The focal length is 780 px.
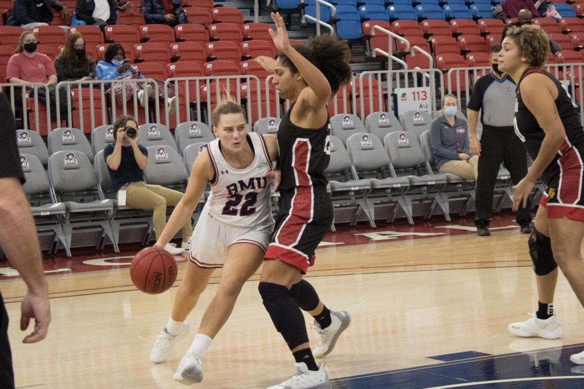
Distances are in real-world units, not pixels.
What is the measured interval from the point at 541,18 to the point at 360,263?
9891mm

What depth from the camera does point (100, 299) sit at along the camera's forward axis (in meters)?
6.03

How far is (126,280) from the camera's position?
6.77 m

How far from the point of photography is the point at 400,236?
8695 millimetres

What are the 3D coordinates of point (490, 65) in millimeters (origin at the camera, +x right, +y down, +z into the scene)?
(3070, -1992, 12039)

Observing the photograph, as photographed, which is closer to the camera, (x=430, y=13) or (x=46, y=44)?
(x=46, y=44)

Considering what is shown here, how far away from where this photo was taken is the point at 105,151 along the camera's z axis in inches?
329

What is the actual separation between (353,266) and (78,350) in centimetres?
308

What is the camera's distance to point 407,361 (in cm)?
401

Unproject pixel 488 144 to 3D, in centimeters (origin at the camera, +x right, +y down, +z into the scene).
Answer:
(211, -54, 836)

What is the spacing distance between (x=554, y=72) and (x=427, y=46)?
2765mm

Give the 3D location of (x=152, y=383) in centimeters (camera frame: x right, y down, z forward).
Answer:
(-68, 92, 381)

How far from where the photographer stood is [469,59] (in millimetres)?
13039

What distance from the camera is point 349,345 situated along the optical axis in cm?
446

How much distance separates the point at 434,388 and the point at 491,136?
5321 millimetres

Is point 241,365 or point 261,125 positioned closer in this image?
point 241,365

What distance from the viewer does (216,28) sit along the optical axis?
12.7 m

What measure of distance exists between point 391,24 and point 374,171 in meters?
5.60

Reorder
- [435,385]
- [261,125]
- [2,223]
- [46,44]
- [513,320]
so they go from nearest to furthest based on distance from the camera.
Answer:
[2,223] → [435,385] → [513,320] → [261,125] → [46,44]

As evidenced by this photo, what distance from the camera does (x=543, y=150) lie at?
3908 mm

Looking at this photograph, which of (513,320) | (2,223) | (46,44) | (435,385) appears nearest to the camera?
(2,223)

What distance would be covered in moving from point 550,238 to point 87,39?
29.5 ft

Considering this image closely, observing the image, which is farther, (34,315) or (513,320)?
(513,320)
